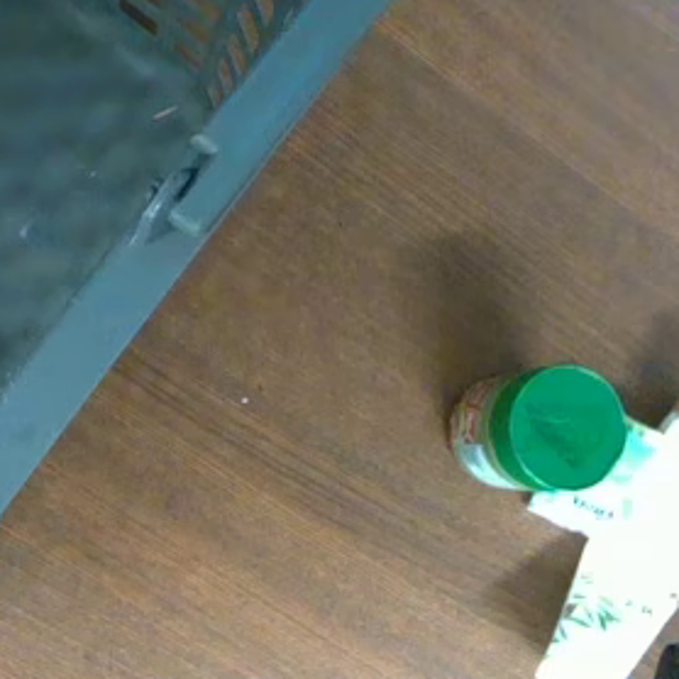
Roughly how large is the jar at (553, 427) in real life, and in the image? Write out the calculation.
Real span ≈ 9.6 cm
Edge pixels: (450, 427), (628, 427)
Apparent span = 628 − 450 = 178 px
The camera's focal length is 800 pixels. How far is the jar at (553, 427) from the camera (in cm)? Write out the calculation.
Distance = focal length × real span ÷ apparent span = 800 × 9.6 ÷ 178 = 43.1 cm
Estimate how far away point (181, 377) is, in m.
0.462
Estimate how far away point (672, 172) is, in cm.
52.1
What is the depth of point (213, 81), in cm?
46.7
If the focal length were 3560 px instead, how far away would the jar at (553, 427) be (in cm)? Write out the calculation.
Distance = focal length × real span ÷ apparent span = 3560 × 9.6 ÷ 178 = 192.0 cm
